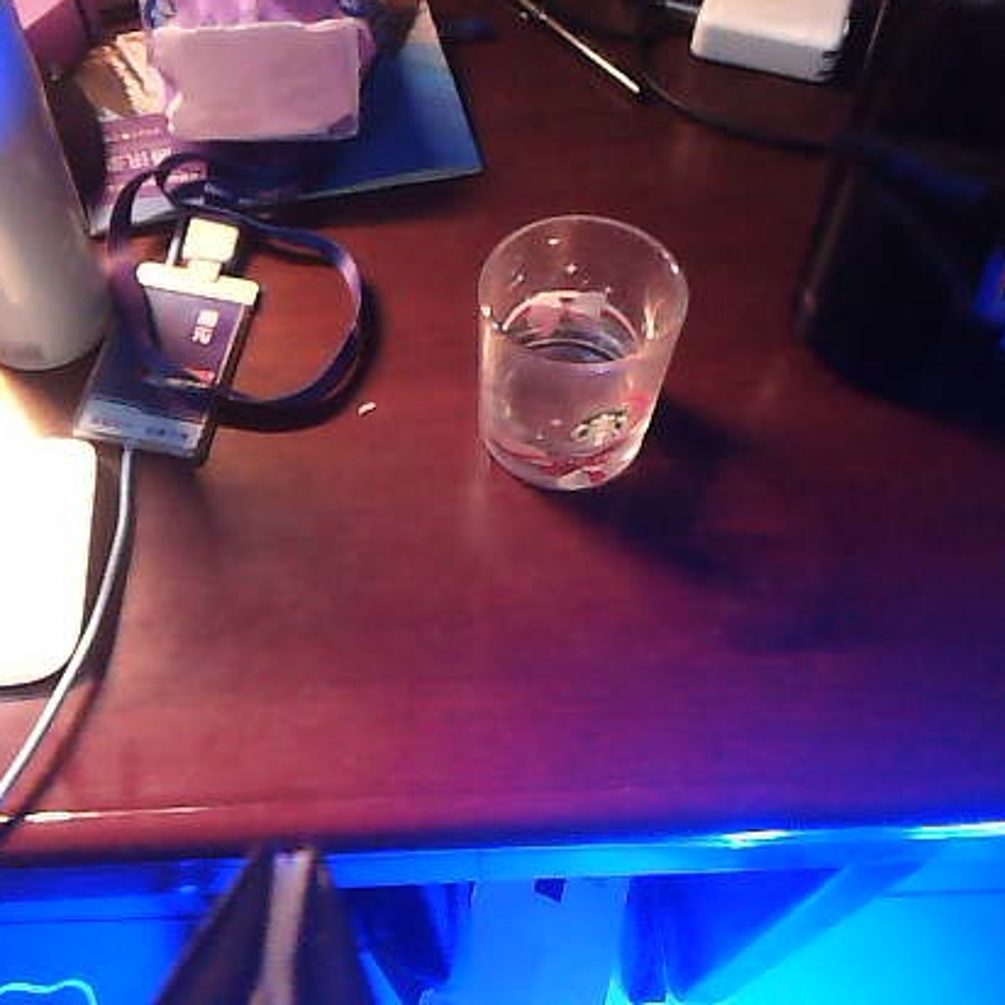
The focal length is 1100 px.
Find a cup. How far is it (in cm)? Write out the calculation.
Location: (584, 298)
Edge pixels: (582, 215), (582, 489)
Span in pixels = 489 - 215 = 274 px
True span ≈ 11.4 cm
Depth = focal length * true span / span in pixels = 1100 * 11.4 / 274 = 45.8 cm
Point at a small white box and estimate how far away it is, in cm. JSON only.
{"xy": [774, 6], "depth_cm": 61.7}
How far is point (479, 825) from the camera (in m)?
0.402
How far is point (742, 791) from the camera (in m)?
0.405
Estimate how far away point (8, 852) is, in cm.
40.2
